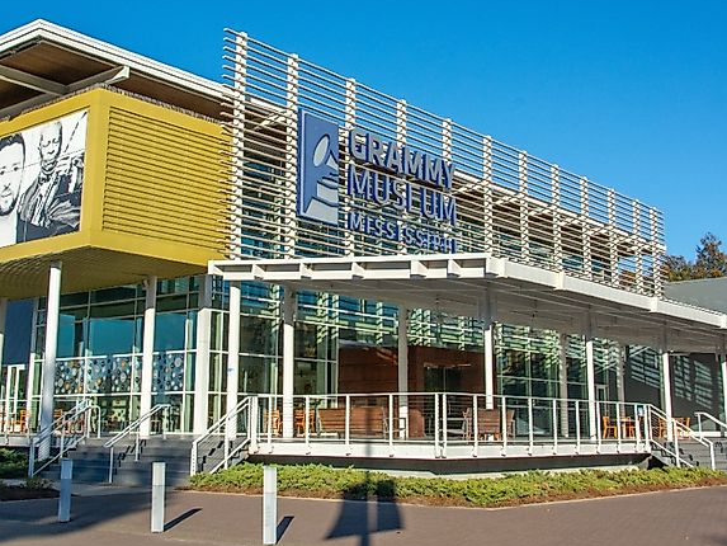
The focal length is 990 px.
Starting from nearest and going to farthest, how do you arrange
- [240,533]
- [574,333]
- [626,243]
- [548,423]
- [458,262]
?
[240,533]
[458,262]
[548,423]
[574,333]
[626,243]

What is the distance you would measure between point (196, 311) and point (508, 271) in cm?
967

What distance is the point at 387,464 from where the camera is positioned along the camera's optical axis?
777 inches

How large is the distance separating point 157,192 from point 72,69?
13.1 feet

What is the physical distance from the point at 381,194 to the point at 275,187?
12.2ft

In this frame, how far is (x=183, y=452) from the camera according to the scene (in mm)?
21552

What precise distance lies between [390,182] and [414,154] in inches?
63.6

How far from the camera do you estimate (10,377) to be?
30.2 m

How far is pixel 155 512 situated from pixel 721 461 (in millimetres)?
18345

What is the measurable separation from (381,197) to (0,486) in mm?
13125

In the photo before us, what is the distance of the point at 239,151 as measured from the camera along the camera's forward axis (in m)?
24.1

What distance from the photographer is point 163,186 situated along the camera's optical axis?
23686 millimetres

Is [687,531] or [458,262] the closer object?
[687,531]

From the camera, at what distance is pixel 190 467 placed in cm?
2069

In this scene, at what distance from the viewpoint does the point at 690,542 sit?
42.5 ft

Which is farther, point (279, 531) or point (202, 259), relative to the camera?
point (202, 259)

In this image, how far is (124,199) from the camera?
74.6 feet

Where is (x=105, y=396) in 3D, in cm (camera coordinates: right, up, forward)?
(-700, -336, 2664)

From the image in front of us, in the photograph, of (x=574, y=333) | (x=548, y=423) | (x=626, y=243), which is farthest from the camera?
(x=626, y=243)

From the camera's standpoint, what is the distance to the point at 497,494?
56.4ft

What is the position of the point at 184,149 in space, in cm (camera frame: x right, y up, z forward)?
(-445, 307, 2435)

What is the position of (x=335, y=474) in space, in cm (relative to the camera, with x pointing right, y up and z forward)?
(-54, -384, 1886)

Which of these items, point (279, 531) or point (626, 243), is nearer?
point (279, 531)
